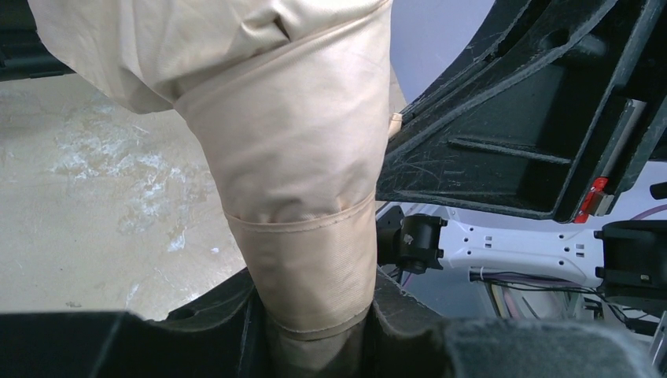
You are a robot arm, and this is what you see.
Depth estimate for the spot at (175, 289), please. 395mm
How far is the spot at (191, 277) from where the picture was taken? 408mm
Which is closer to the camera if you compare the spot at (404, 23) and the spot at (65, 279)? the spot at (65, 279)
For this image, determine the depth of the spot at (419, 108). 121mm
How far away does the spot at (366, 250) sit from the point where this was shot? 79mm
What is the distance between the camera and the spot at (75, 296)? 333mm
